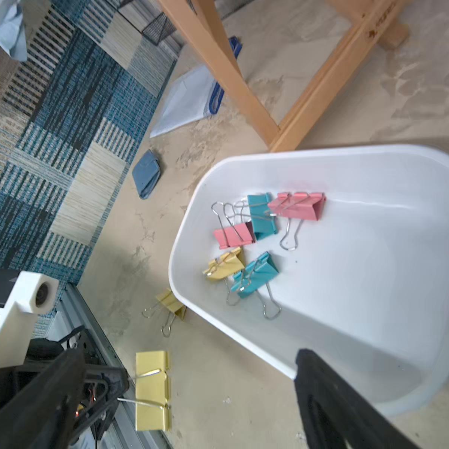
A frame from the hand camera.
To grab the yellow clip near (228, 264), should the gripper head right or left in the camera's view?
right
After mirroring the image left-to-right, on which side of the gripper, left or right, would the teal clip near (258, 273) sit?
left
If the picture were flipped upside down, would the pink clip near (301, 204) be above the teal clip near (258, 273)?
no
